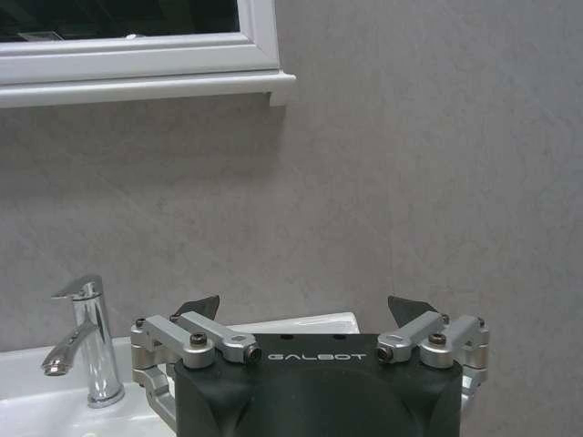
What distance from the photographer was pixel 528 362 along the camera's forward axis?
2.112 feet

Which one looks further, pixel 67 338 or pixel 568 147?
pixel 568 147

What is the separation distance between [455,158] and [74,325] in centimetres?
66.9

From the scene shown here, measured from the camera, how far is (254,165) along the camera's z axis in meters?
0.553

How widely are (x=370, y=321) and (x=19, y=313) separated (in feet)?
1.840

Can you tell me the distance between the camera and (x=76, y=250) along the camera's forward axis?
1.791ft

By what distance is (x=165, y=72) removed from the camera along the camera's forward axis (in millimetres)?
455

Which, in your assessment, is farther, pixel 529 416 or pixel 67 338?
pixel 529 416

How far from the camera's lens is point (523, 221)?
1.990 ft

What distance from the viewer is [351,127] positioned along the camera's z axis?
559 mm

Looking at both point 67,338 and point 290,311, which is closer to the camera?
point 67,338

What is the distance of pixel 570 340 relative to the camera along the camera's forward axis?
0.645 metres

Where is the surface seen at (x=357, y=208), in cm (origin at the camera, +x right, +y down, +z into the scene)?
(11.4, -1.9, 57.6)

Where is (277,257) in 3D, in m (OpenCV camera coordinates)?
(-0.015, 0.059, 0.572)

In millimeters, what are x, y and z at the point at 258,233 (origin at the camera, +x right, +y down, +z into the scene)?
(-45, 21, 566)

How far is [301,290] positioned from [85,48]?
455 mm

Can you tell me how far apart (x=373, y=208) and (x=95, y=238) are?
43.9cm

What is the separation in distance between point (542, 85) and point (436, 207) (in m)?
0.263

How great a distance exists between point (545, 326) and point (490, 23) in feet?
1.742

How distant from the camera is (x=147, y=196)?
21.48 inches

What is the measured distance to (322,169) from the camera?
1.848 feet
